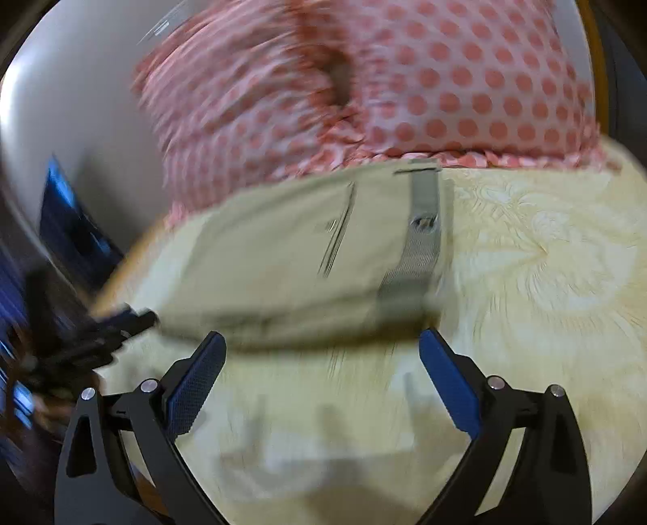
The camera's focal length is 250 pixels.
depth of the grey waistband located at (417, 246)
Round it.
About 0.19 metres from the camera.

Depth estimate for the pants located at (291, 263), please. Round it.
0.23 metres or so.

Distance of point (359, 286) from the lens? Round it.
0.16 metres, roughly.

